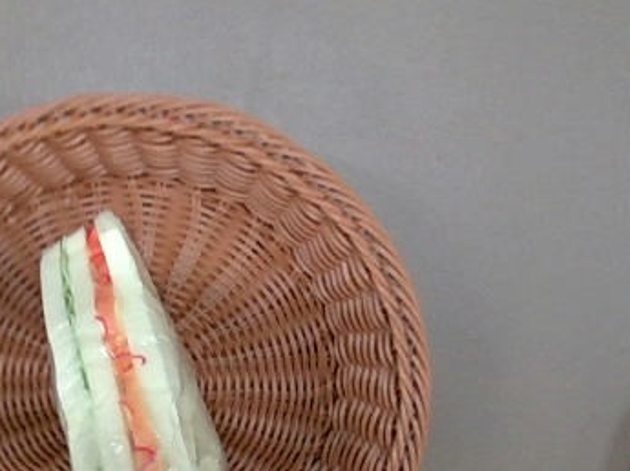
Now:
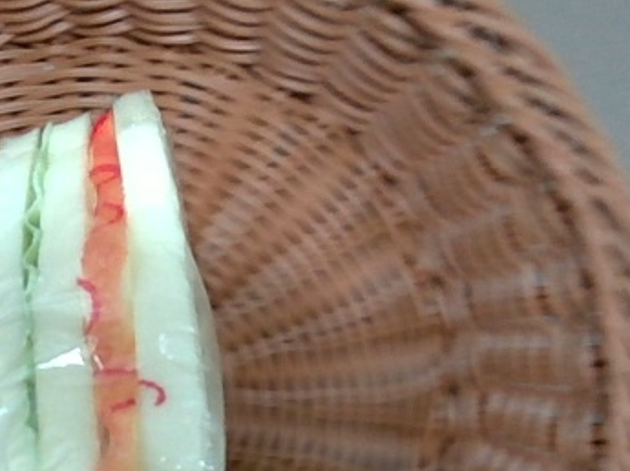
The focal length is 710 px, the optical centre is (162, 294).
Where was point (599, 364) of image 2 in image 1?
[384, 310]
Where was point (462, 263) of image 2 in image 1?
[315, 265]
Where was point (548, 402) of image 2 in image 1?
[371, 334]
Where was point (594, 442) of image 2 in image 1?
[391, 352]
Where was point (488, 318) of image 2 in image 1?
[335, 294]
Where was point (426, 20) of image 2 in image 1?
[253, 157]
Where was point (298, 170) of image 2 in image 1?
[215, 231]
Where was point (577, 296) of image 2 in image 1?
[366, 277]
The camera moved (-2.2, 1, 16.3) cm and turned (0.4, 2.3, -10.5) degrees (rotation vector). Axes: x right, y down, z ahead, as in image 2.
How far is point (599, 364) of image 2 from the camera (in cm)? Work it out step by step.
Match in image 1: (384, 310)
Lens distortion: small
With the camera's turn undone = (384, 310) rotated by (-0.4, -2.3, 10.5) degrees = (346, 352)
Disparity in x = 346 - 599 = -253 px
Pixels from centre = 346 - 162 = 184 px
Depth = (focal length · move right - pixels from centre · move ahead) / disparity = (710 · (-2.2) - 184 · 16.3) / (-253) = (-1562 - 2999.2) / (-253) = -4561.2 / (-253) = 18.0 cm
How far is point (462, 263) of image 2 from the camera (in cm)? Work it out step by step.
Match in image 1: (315, 265)
Lens distortion: small
With the camera's turn undone = (315, 265) rotated by (-0.4, -2.3, 10.5) degrees = (288, 296)
Disparity in x = 288 - 462 = -174 px
Pixels from centre = 288 - 162 = 126 px
Depth = (focal length · move right - pixels from centre · move ahead) / disparity = (710 · (-2.2) - 126 · 16.3) / (-174) = (-1562 - 2053.8) / (-174) = -3615.8 / (-174) = 20.8 cm
